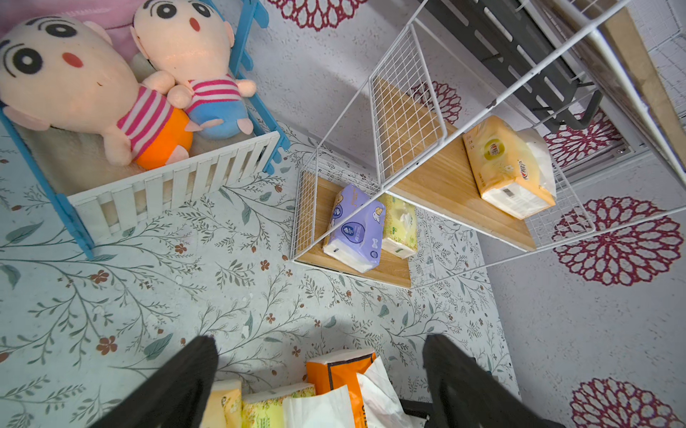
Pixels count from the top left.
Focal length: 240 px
Measured from the camera, is the spot at (610,379) farther than the spot at (102,45)? Write 1 for yes and 0 for no. Answer: 1
Which sits further from the lens, the spot at (457,96) or the spot at (362,333)? Answer: the spot at (457,96)
The spot at (457,96) to the spot at (444,238), how far? Answer: 35.9 cm
